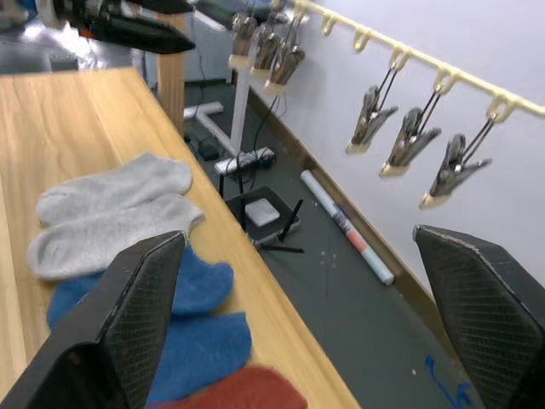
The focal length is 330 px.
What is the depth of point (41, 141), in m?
0.465
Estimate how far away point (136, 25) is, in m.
0.274
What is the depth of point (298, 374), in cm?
30.2
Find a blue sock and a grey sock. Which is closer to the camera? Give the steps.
Blue sock: at (207, 348), depth ≈ 29.6 cm
Grey sock: at (78, 247), depth ≈ 34.1 cm
Compare the depths: 29.6 < 34.1
Closer to the camera: blue sock
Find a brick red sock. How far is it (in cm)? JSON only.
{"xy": [254, 387], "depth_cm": 28.0}
